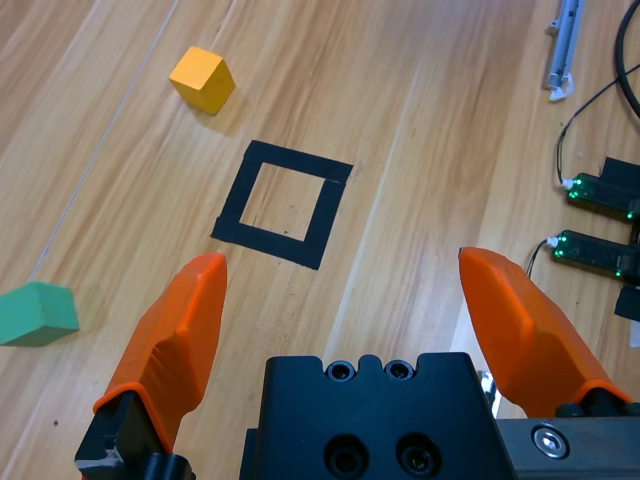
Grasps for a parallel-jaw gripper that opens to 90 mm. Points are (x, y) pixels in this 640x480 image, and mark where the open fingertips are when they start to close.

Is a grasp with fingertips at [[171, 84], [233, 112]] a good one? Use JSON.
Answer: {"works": true}

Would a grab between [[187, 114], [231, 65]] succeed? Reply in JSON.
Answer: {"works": true}

